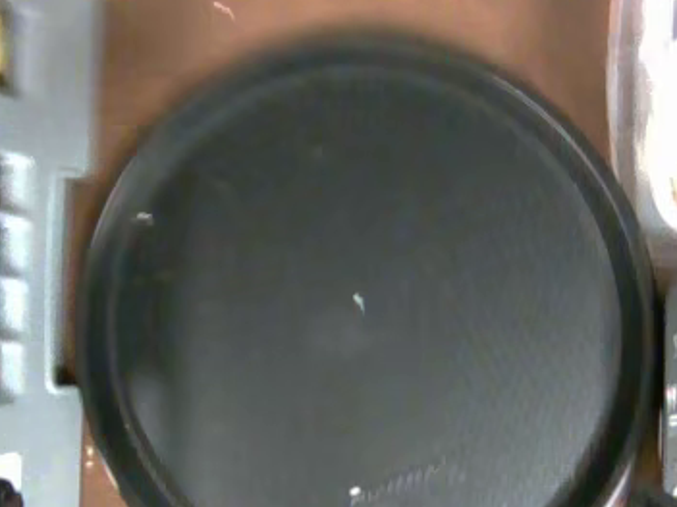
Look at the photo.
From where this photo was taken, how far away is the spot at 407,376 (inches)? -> 15.0 inches
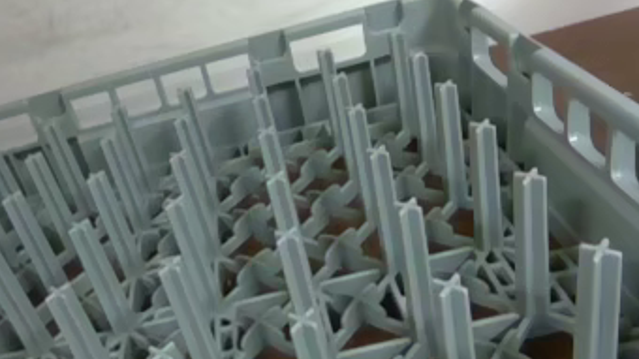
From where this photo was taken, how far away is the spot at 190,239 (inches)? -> 14.0 inches
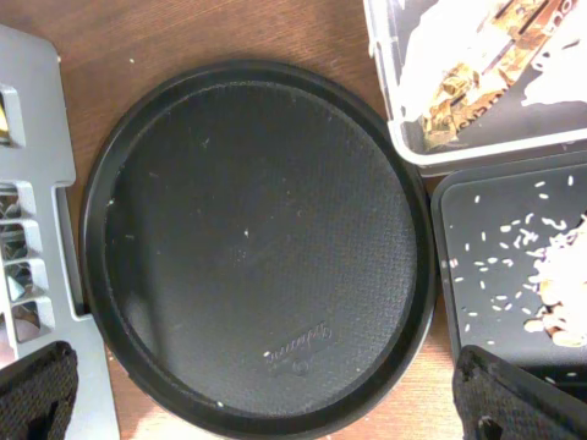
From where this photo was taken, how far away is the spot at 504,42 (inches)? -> 11.4 inches
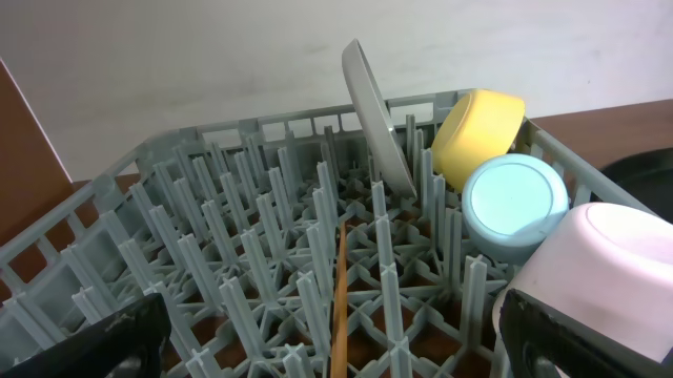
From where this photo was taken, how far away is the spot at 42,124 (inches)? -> 24.5 inches
